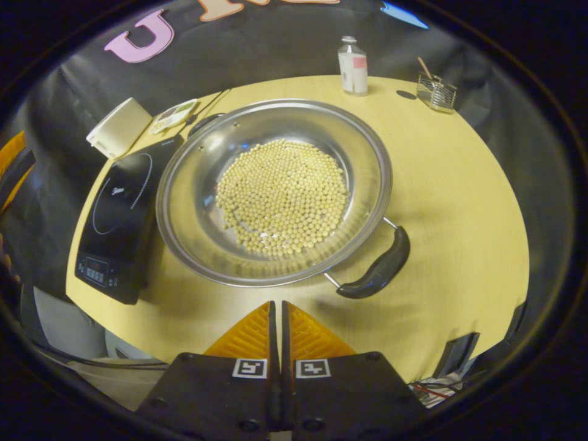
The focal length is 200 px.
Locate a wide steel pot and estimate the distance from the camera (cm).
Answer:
(191, 201), 23.2 cm

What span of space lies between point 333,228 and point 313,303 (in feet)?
0.319

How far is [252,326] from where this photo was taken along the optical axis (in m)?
0.103

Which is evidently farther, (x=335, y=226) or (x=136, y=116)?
(x=136, y=116)

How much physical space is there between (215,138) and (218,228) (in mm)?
150

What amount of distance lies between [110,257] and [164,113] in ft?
1.933

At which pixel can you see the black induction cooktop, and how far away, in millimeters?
[121, 212], 230 millimeters

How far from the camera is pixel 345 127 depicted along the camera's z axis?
0.219 m

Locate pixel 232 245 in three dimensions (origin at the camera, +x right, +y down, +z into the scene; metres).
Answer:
(-0.073, 0.034, 0.225)

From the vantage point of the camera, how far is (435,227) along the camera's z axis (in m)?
0.214

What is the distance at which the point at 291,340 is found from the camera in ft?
0.297

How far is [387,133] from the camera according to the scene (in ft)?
1.001

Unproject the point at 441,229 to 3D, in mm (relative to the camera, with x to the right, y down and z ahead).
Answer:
(200, 13, 210)

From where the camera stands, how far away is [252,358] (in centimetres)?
7.2

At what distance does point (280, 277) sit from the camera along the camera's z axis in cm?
15.2

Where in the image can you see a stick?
[425,68]

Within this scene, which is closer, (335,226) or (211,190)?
(335,226)

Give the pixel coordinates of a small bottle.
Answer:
(353, 64)

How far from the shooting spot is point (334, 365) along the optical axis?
0.197 feet

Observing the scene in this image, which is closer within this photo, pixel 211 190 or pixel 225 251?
pixel 225 251

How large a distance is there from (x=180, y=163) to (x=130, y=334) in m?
0.334
